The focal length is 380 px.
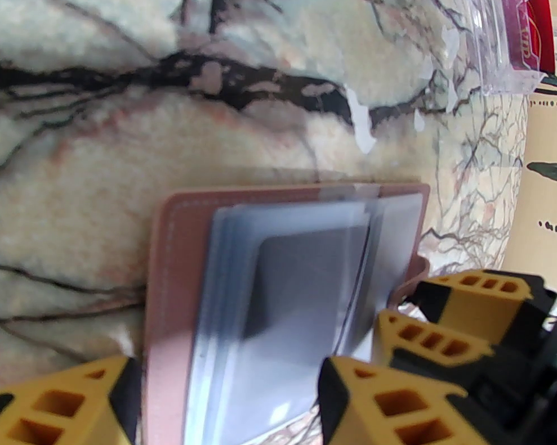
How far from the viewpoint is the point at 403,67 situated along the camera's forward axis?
15.6 cm

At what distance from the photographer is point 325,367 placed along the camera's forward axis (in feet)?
0.30

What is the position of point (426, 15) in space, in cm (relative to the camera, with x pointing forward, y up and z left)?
(16.5, 10.6, -8.3)

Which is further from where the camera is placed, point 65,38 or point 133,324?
point 133,324

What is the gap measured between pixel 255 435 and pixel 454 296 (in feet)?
0.36

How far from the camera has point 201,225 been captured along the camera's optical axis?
8.9cm

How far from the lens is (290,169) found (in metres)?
0.12

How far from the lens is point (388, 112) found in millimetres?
154

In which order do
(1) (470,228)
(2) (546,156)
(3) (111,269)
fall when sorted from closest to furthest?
(3) (111,269), (1) (470,228), (2) (546,156)

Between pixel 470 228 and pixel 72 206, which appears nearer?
pixel 72 206

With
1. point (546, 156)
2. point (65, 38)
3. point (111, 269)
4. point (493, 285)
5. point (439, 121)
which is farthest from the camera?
point (546, 156)

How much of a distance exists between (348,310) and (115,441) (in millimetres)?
102

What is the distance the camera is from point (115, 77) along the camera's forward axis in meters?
0.07

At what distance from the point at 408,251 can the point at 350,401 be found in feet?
0.39

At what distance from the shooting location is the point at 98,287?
8.1cm

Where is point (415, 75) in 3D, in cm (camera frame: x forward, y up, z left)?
(16.6, 7.0, -7.0)

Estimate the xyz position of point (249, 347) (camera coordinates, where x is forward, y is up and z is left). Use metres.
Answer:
(0.109, -0.038, 0.008)

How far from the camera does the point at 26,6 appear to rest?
0.168ft

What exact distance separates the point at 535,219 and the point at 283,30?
72.3cm

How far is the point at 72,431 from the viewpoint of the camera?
53mm

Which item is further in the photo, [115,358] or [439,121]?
[439,121]

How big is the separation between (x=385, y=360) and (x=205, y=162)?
3.90 inches

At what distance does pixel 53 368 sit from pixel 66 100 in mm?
65
